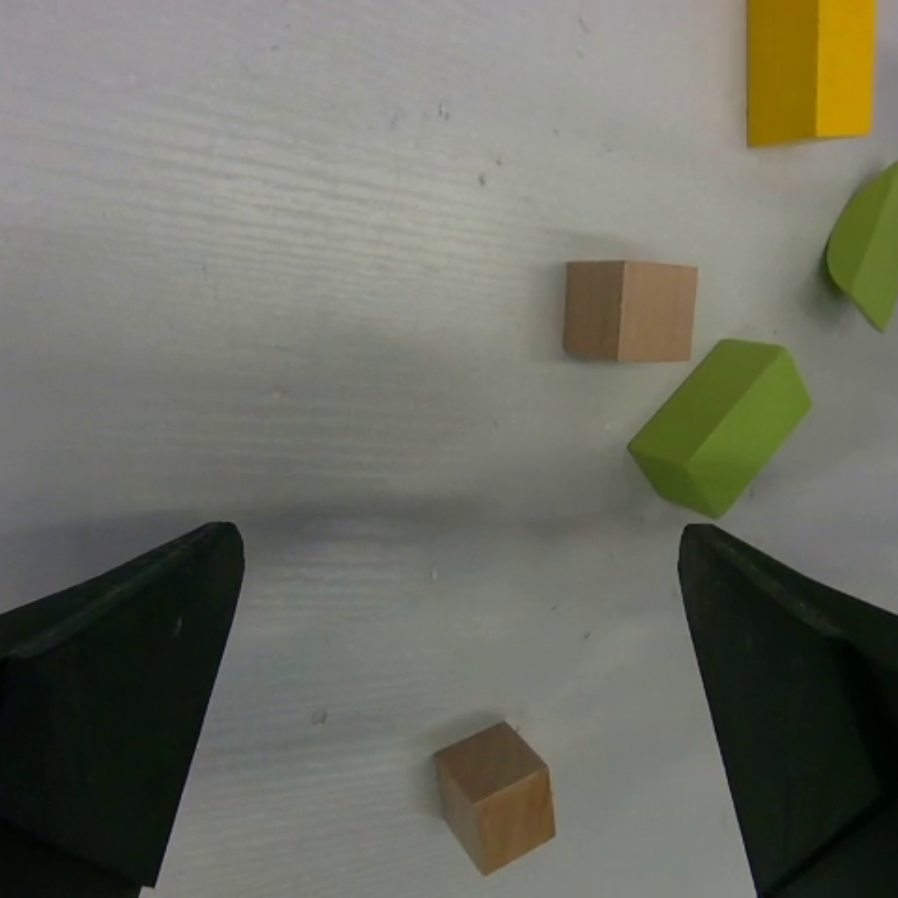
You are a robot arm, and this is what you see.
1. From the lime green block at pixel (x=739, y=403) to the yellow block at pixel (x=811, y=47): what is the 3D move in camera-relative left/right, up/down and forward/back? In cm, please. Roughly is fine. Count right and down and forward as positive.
(2, -10, -1)
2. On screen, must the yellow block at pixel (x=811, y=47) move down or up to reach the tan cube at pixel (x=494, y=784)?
down
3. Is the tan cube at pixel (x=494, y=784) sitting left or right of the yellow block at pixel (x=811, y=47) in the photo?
left
